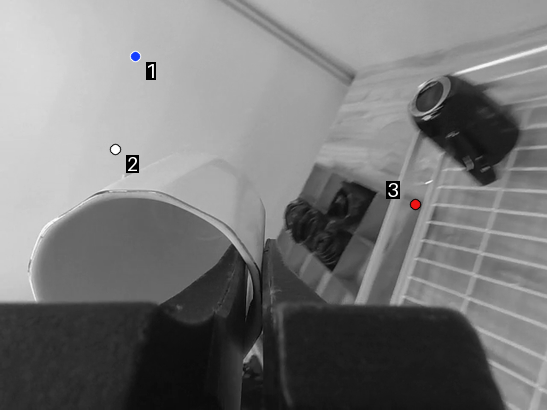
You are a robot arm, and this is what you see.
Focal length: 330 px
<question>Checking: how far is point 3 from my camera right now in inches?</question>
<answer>19.0</answer>
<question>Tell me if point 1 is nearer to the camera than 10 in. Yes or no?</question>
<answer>no</answer>
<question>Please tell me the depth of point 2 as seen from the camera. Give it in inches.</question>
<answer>30.6</answer>
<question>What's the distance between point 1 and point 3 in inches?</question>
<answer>26.4</answer>
